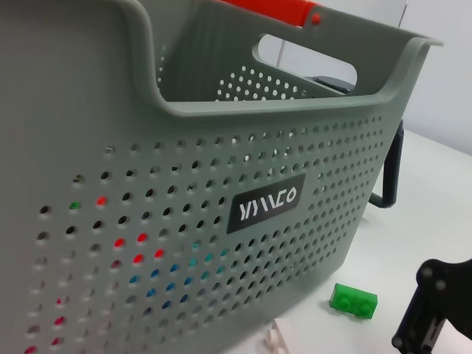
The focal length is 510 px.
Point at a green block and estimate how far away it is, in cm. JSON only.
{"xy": [351, 300], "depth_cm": 37.1}
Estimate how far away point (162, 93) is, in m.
0.503
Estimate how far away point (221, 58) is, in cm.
49.7
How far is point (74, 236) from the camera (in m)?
0.185
